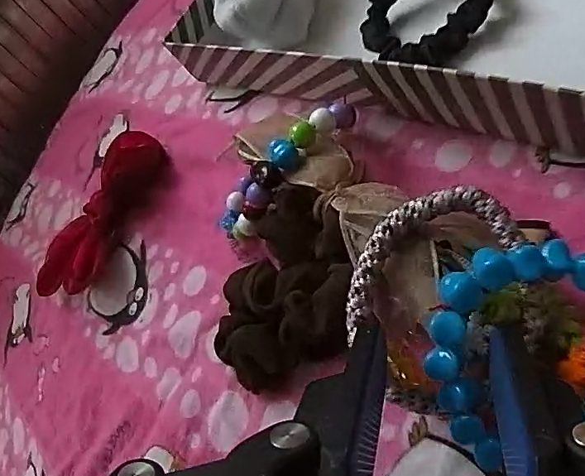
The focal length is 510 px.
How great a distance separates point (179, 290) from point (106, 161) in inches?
3.89

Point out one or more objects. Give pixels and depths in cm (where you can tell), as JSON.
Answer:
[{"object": "brown scrunchie", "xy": [283, 317], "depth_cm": 16.9}, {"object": "blue bead bracelet", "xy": [462, 347]}, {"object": "multicoloured bead bracelet", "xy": [279, 160]}, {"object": "black scrunchie", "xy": [428, 11], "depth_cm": 21.4}]

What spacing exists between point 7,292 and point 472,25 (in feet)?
1.148

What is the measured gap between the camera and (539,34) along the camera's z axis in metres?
0.175

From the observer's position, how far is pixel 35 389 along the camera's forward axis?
0.890ft

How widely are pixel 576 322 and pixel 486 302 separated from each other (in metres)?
0.026

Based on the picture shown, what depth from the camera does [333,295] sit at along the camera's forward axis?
0.156m

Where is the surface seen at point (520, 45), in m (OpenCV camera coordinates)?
(0.088, -0.078, 0.179)

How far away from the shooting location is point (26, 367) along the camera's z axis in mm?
287

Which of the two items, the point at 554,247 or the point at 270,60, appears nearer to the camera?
the point at 554,247

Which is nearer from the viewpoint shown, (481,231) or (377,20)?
(481,231)

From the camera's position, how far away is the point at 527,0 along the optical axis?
186 millimetres

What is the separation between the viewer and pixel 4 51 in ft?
1.556

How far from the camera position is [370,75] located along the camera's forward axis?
0.568ft

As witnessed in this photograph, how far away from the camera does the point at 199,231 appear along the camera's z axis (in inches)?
9.36

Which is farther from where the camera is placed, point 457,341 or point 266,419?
point 266,419

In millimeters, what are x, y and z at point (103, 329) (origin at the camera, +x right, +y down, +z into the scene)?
(-101, 47, 252)

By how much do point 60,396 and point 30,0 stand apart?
0.438m
